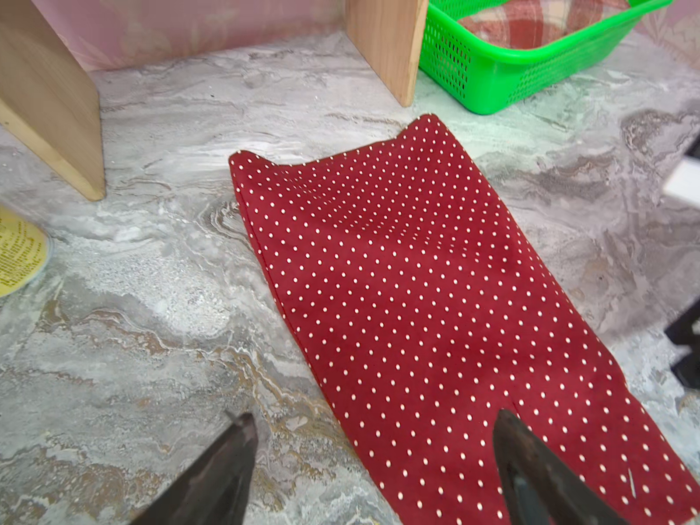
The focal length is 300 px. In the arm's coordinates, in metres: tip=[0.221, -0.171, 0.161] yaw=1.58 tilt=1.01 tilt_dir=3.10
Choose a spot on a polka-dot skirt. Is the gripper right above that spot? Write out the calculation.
Polka-dot skirt: pixel (436, 325)
Going straight down, the gripper lands at: (362, 437)
Gap right in the picture ≈ 0.065 m
Gap up in the picture ≈ 0.081 m
Picture right, in the arm's axes = (cos(yaw), sin(yaw)) = (cos(1.58), sin(1.58)) = (-0.009, 1.000)
Picture up, in the arm's axes = (-sin(yaw), cos(yaw)) = (-1.000, -0.009)
Move = gap right × picture right + gap up × picture up = 0.065 × (-0.009, 1.000) + 0.081 × (-1.000, -0.009) = (-0.082, 0.064) m
Target = tip + move = (0.221, -0.171) + (-0.082, 0.064) = (0.139, -0.107) m
Length of the move = √((-0.082)² + 0.064²) = 0.104 m
Lined up (within 0.02 m)? 0.104 ≥ 0.02, so no
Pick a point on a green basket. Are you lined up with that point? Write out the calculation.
Green basket: pixel (489, 75)
Going straight down, the gripper lands at: (362, 437)
Gap right in the picture ≈ 0.145 m
Gap up in the picture ≈ 0.353 m
Picture right, in the arm's axes = (cos(yaw), sin(yaw)) = (cos(1.58), sin(1.58)) = (-0.009, 1.000)
Picture up, in the arm's axes = (-sin(yaw), cos(yaw)) = (-1.000, -0.009)
Move = gap right × picture right + gap up × picture up = 0.145 × (-0.009, 1.000) + 0.353 × (-1.000, -0.009) = (-0.354, 0.142) m
Target = tip + move = (0.221, -0.171) + (-0.354, 0.142) = (-0.133, -0.029) m
Length of the move = √((-0.354)² + 0.142²) = 0.381 m
Lined up (within 0.02 m)? 0.381 ≥ 0.02, so no
